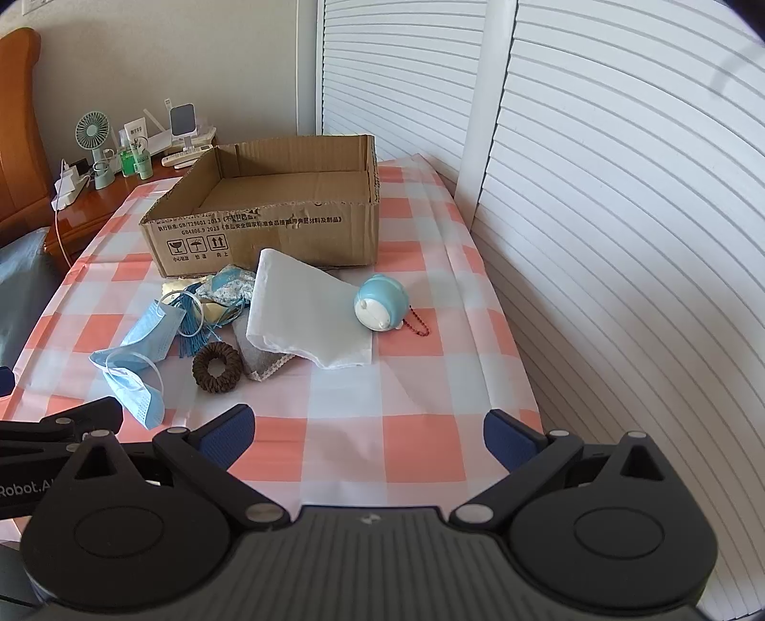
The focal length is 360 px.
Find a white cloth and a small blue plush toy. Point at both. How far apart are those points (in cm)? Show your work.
White cloth: at (301, 309), depth ≈ 28.9 cm
Small blue plush toy: at (381, 305), depth ≈ 28.8 cm
Offset across the image ≈ 6.5 cm
Depth offset = 28.9 − 28.8 = 0.1 cm
Total distance = √(offset across the image² + depth offset²) = √(6.5² + 0.1²) = 6.5 cm
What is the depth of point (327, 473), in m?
0.225
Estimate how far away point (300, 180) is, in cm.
50.0
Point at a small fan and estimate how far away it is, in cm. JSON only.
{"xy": [94, 141], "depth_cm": 59.6}
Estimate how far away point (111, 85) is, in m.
0.627
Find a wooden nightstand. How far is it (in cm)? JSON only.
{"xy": [83, 219], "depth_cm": 57.4}
